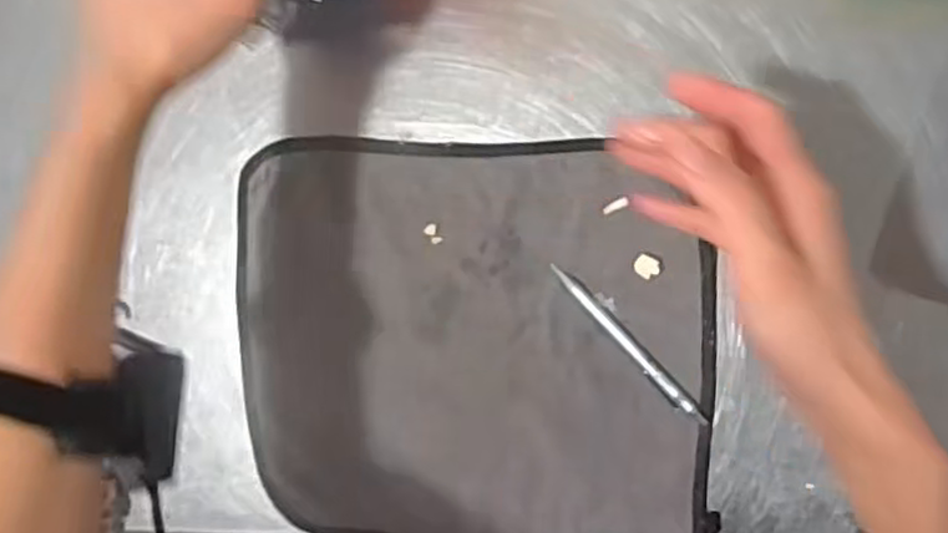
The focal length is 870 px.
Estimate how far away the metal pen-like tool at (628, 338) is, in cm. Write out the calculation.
Edges: (551, 264), (703, 425)
Physical span across the line of sight ≈ 14.1 cm
Span in pixels = √((703 − 551)² + (425 − 264)²) = 221 px
Depth = focal length × physical span ÷ span in pixels = 870 × 14.1 ÷ 221 = 55.5 cm
